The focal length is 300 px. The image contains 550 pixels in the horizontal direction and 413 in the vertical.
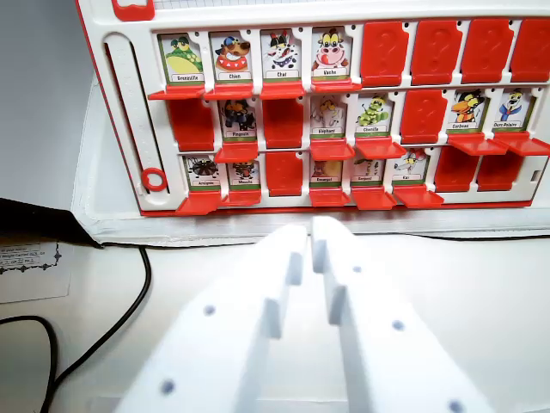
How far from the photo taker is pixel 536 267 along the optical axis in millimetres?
238

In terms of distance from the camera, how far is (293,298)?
248 mm

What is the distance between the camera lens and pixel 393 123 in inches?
8.19

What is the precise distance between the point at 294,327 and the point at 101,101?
0.271 m

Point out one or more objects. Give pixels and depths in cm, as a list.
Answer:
- red board [120, 103]: 20.1 cm
- white counter [481, 275]: 23.8 cm

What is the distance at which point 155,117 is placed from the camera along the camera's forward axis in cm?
20.5

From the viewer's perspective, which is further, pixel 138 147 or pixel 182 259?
pixel 182 259

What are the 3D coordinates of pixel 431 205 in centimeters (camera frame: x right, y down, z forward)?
(11.4, 0.7, 21.8)

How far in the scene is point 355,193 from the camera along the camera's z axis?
0.756 feet

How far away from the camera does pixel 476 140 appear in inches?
8.07

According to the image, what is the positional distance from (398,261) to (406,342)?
8.07 inches

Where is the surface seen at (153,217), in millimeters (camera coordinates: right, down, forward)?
(-101, 18, 246)

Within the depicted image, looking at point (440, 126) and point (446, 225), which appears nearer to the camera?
point (440, 126)

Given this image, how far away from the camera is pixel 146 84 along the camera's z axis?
195 mm

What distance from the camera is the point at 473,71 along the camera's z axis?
190mm

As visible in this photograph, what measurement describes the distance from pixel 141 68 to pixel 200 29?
0.045m

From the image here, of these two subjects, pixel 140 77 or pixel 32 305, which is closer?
pixel 140 77

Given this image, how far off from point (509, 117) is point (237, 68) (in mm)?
192
